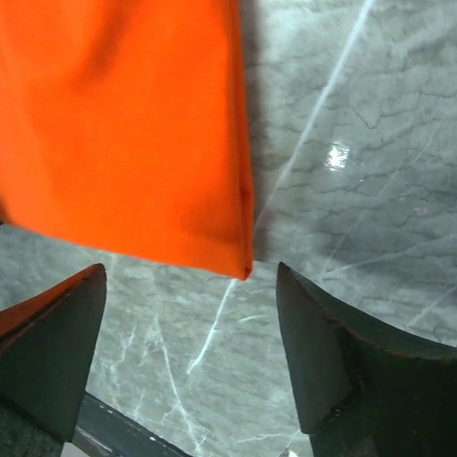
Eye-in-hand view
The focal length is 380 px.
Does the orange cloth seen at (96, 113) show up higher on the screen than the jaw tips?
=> Yes
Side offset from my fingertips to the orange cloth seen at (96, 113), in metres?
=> Left by 0.041 metres
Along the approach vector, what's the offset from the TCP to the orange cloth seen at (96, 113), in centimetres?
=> ~5.9 centimetres
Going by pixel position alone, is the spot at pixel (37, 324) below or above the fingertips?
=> Below
